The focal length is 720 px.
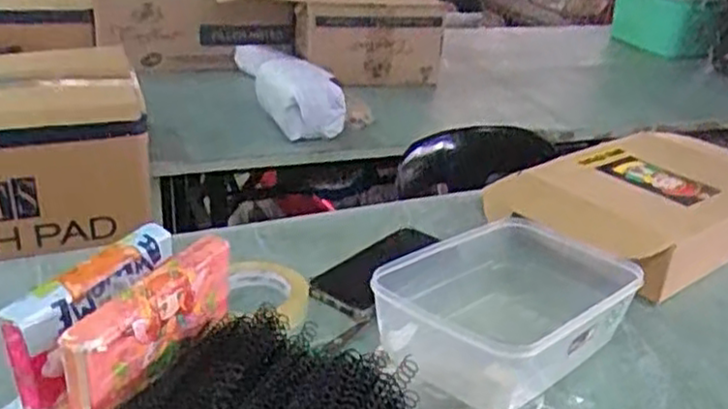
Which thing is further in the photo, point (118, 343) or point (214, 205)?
point (214, 205)

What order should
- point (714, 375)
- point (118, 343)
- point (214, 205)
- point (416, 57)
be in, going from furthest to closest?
point (416, 57)
point (214, 205)
point (714, 375)
point (118, 343)

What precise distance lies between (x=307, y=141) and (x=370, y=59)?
55.9cm

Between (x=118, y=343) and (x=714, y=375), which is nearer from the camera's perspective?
(x=118, y=343)

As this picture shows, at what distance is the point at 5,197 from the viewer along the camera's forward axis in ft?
3.854

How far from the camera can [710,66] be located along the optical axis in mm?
2393

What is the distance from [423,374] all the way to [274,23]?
147.7cm

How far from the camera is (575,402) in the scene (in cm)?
59.8

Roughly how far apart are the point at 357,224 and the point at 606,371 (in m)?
0.350

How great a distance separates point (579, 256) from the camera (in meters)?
0.730

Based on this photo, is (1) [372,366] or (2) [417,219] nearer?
(1) [372,366]

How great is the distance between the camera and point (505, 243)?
0.742m

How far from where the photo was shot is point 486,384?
610mm

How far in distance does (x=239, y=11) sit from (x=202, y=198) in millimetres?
536

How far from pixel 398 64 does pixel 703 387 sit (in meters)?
1.420

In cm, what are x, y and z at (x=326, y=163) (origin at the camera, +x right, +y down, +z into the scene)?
(-7.6, -8.4, 147.0)

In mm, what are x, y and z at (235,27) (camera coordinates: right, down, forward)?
(-338, -466, 1912)

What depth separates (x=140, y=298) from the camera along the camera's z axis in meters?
0.516

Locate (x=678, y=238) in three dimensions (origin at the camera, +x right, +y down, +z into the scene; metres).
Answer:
(0.354, 0.039, 0.798)

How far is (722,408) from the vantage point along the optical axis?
0.615m

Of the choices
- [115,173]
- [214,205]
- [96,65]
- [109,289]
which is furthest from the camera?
[214,205]

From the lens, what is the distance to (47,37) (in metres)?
1.879

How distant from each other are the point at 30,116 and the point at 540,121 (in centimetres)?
118.7
